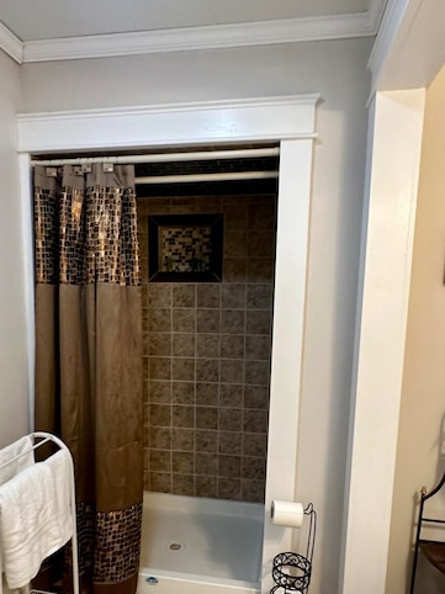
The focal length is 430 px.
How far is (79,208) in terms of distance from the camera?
186 cm

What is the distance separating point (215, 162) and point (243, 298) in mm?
801

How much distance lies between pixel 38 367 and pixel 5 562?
0.79m

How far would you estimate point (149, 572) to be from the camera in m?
1.87

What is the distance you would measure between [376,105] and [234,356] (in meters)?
1.57

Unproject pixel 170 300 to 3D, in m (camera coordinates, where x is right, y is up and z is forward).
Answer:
(-0.33, -0.04, 2.73)

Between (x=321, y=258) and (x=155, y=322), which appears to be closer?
(x=321, y=258)

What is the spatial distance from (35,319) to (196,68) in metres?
1.20

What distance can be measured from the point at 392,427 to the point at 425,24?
1197 millimetres

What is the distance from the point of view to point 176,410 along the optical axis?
2.73 metres

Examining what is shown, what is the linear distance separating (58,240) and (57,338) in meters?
0.42

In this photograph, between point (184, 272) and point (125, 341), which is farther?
point (184, 272)

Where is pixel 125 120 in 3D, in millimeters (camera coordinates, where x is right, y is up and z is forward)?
(-387, 674, 1813)

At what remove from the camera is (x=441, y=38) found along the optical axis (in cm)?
126

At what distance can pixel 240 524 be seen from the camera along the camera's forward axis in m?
2.45

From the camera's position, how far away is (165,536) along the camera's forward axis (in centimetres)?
229

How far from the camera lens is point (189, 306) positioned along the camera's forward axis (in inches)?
107

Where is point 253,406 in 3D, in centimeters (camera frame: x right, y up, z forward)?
(19, -71, 264)

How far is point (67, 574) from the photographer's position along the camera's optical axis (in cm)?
178

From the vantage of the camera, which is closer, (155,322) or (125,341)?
(125,341)

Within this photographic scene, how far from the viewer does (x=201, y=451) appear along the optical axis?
2.69 m
